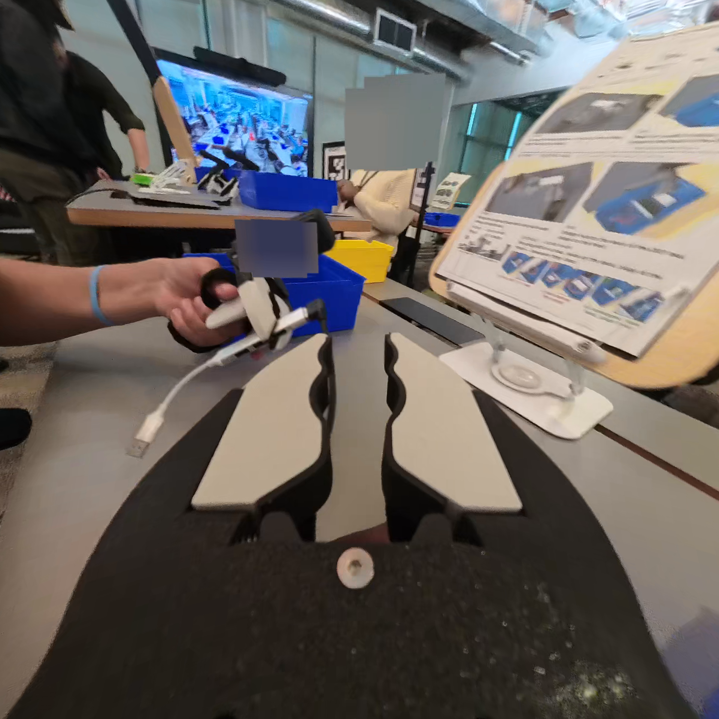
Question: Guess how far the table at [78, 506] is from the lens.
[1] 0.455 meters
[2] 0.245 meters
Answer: [2] 0.245 meters

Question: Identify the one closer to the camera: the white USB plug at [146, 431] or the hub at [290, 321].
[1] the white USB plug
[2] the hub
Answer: [2] the hub

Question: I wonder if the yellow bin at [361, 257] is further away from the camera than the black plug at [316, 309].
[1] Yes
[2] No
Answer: [1] Yes

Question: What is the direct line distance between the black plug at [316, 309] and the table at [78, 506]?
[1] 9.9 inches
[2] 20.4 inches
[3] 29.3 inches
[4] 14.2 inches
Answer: [1] 9.9 inches

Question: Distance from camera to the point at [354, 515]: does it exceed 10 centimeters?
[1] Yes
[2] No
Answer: [1] Yes

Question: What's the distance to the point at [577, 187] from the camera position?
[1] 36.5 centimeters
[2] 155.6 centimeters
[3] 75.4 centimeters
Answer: [1] 36.5 centimeters

